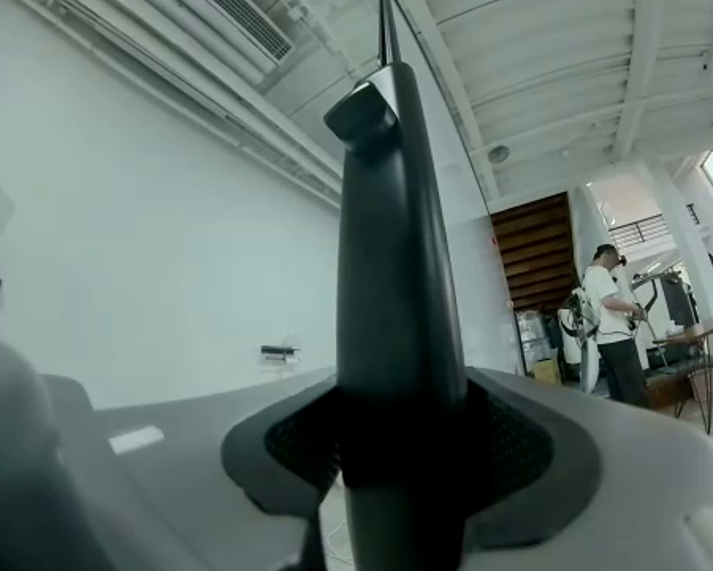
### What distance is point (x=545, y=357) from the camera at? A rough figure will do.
Looks like 93 inches.

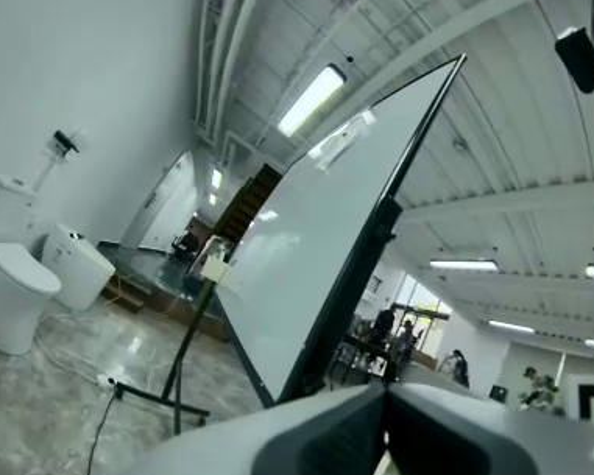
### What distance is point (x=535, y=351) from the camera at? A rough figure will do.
Looks like 120 inches.

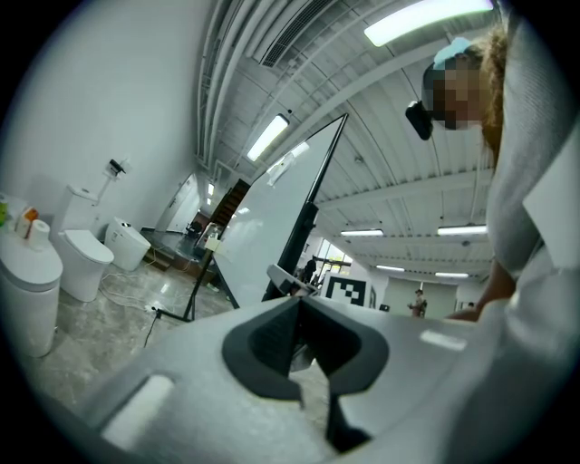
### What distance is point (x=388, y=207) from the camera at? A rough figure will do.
Looks like 96 inches.

